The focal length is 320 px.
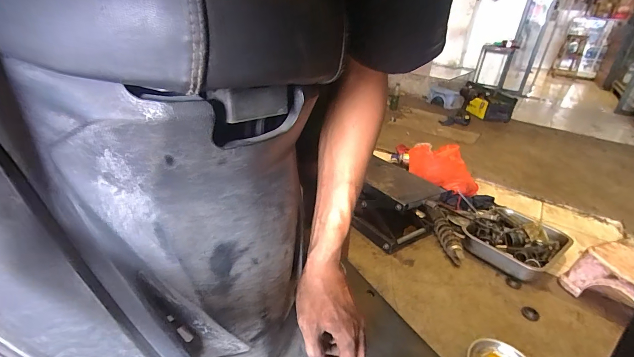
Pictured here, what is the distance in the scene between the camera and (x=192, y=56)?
157 millimetres

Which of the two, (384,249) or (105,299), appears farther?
(384,249)

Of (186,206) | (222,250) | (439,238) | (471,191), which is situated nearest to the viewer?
(186,206)

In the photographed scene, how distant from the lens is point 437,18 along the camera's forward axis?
11.67 inches

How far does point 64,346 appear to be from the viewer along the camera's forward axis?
273 millimetres

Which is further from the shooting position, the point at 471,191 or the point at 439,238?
the point at 471,191

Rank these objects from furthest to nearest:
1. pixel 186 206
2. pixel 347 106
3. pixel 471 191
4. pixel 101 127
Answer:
pixel 471 191 > pixel 347 106 > pixel 186 206 > pixel 101 127

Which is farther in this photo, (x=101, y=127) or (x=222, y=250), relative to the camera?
(x=222, y=250)

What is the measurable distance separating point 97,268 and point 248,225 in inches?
4.71

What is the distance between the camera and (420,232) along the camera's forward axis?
1107 millimetres

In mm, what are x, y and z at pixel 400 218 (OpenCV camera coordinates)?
(303, 144, 1159)

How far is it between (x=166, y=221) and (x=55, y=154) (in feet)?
0.274

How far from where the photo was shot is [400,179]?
1173mm

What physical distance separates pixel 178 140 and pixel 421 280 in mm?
915

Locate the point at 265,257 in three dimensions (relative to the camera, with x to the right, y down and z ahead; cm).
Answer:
(-4.9, 7.5, 30.5)

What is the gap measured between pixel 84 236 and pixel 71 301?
0.198ft

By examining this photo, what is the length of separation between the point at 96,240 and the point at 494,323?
2.926ft

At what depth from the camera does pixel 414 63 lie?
315 mm

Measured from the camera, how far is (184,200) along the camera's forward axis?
24.1cm

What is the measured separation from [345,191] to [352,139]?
0.198ft

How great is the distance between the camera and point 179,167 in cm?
21.5

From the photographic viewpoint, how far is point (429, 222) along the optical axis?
3.815ft

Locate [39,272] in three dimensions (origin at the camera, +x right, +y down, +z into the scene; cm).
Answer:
(-22.0, 7.4, 25.3)
